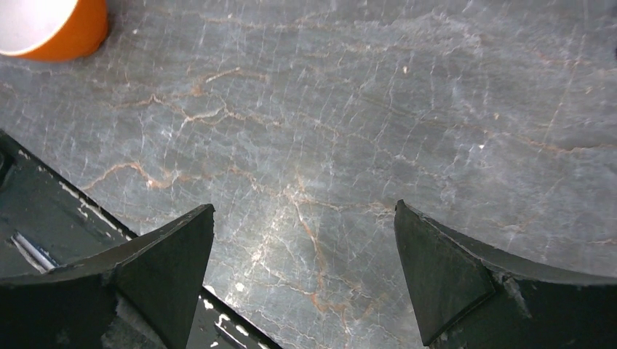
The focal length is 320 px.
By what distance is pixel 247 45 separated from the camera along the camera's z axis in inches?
11.01

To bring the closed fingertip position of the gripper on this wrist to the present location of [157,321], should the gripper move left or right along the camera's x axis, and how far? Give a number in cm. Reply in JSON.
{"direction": "left", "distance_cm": 4.2}

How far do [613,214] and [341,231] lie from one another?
0.17 metres

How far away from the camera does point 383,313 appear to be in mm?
212

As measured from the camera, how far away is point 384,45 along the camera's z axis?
0.25m

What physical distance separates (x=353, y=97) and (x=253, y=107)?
0.08 m

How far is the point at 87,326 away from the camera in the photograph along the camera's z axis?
0.06 metres

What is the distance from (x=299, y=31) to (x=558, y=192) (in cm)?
22.6

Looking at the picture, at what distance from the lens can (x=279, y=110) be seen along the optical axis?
260mm

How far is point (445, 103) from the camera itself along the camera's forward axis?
8.96 inches

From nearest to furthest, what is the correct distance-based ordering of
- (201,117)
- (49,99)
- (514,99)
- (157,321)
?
(157,321) → (514,99) → (201,117) → (49,99)

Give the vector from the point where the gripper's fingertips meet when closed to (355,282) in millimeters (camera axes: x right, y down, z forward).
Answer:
(35, 58, 70)

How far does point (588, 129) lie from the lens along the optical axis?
0.20 metres

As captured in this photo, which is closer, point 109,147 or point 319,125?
point 319,125

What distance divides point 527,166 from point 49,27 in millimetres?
442

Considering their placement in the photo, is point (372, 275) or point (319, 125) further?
point (319, 125)

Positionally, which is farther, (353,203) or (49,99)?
(49,99)

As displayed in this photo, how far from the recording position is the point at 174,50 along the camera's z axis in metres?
0.30

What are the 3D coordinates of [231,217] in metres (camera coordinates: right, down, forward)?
(-0.061, 0.034, 0.252)

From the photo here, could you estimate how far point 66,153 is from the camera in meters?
0.31

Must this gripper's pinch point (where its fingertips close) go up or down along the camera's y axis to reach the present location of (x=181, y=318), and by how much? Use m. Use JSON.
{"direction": "down", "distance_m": 0.033}

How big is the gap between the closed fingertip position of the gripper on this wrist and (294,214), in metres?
0.09

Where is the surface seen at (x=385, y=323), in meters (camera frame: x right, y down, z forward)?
(0.053, 0.099, 0.210)

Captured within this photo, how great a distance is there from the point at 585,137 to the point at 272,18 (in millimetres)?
252

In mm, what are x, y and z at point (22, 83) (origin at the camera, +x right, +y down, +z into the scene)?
(-313, -101, 343)

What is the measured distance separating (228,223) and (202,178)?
0.05 metres

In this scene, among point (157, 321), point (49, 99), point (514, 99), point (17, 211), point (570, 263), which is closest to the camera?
point (157, 321)
